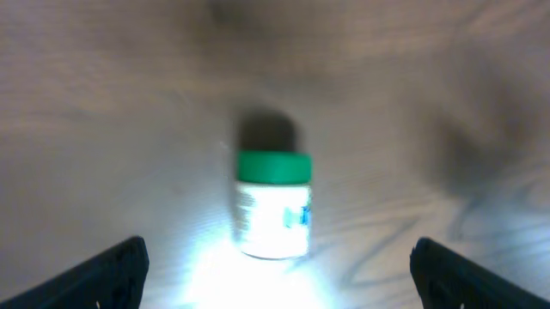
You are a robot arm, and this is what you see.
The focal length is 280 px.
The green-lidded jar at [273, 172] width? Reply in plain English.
A grasp on the green-lidded jar at [273, 172] requires a jaw opening of about 6.2 cm.
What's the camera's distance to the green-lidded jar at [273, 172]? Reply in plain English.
The z-distance from the camera to the green-lidded jar at [273, 172] is 22.1 cm.
